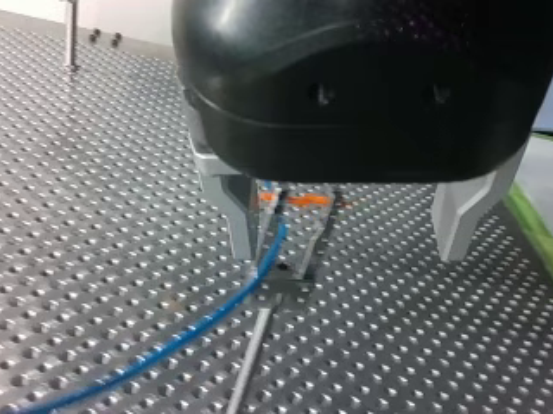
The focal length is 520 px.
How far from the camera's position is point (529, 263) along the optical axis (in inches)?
21.21

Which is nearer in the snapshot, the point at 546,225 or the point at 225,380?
the point at 225,380

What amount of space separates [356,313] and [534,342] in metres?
0.160

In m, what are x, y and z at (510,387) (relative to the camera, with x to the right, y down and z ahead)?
(0.176, 0.136, 0.382)

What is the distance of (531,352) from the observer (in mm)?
420

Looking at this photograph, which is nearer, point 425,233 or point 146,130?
point 425,233

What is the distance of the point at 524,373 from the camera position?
1.309ft

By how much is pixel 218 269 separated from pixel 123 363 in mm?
113

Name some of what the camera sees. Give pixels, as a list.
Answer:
- blue cable [197,333]

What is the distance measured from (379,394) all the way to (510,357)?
132 mm

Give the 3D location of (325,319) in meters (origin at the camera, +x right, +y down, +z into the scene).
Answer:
(0.038, 0.087, 0.398)

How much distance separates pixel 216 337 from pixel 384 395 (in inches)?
4.76

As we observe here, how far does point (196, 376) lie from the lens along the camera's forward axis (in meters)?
0.330

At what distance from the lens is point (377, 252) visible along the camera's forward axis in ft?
1.602

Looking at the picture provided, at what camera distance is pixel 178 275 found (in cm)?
40.3

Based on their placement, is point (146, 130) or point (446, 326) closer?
point (446, 326)

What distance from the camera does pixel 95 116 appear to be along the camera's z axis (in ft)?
1.906

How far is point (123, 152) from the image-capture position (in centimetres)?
53.2
